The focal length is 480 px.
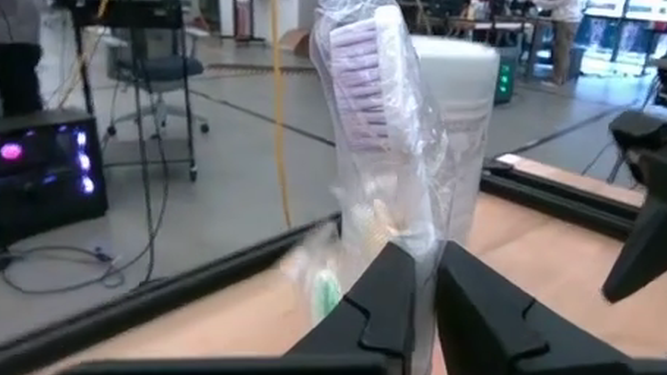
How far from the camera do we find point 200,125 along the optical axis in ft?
11.940

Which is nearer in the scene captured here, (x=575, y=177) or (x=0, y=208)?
(x=575, y=177)

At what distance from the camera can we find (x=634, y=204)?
589 millimetres

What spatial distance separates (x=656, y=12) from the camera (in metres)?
4.386

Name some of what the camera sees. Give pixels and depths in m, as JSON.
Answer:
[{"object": "wrapped toothbrush", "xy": [373, 53], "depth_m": 0.112}]

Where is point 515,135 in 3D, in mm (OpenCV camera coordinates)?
(1474, -421, 3712)

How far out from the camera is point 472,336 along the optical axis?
7.3 centimetres

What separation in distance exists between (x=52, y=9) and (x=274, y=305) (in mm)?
2503

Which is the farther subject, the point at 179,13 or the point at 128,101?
the point at 128,101

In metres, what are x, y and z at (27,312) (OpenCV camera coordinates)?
(-1.031, 0.423, 1.711)

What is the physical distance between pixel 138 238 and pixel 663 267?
7.307 feet

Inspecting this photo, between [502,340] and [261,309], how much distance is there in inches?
13.67

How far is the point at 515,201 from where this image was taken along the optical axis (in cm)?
59.7

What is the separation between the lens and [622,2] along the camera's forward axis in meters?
4.515

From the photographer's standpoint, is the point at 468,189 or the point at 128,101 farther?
the point at 128,101

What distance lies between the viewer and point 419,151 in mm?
110

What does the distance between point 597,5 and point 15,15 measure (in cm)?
498.3

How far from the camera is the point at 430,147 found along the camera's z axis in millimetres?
110
